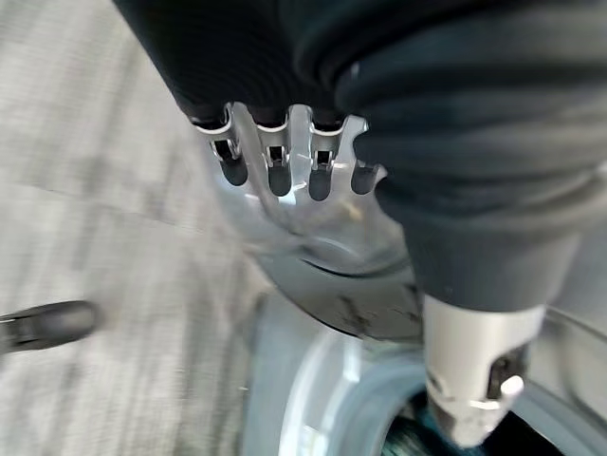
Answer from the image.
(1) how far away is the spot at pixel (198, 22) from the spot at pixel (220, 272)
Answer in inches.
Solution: 22.4 in.
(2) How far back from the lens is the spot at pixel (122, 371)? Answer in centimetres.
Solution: 49.7 cm.
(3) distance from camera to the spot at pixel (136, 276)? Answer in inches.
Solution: 20.9 in.
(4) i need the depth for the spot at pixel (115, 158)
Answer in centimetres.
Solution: 55.3 cm.
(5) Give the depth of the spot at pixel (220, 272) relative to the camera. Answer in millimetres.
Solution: 598 mm.
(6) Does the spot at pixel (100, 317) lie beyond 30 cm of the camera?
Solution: Yes.
